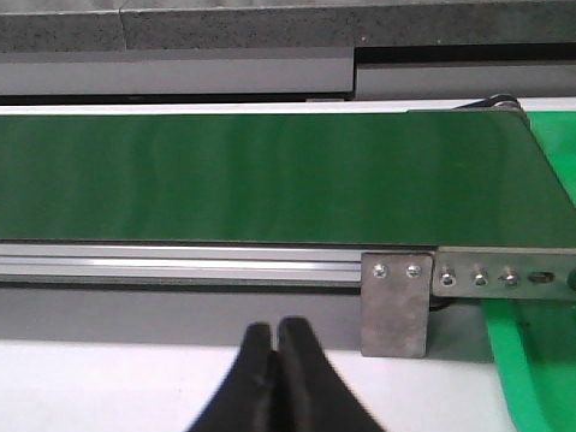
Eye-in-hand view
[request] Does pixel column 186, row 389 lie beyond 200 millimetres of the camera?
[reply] yes
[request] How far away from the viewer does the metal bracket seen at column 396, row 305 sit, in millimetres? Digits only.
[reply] 303
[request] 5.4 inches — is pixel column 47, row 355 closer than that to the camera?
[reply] no
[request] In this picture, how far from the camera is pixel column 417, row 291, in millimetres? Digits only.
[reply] 297
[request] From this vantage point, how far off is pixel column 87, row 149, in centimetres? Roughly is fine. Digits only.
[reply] 39
